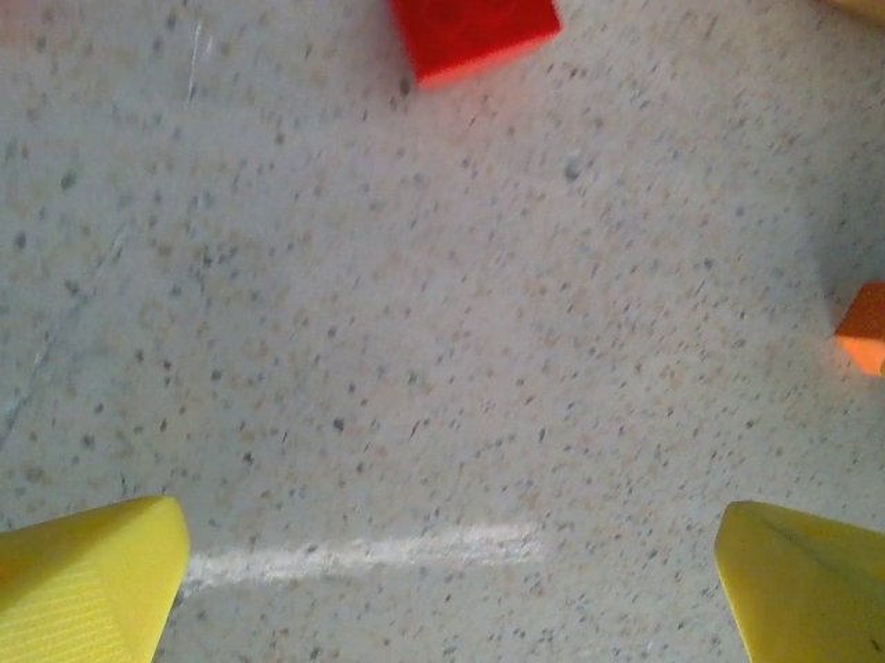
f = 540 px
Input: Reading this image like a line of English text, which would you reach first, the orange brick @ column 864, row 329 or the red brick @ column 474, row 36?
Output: The red brick.
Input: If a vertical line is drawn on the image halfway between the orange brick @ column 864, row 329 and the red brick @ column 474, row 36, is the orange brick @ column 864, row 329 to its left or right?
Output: Right.
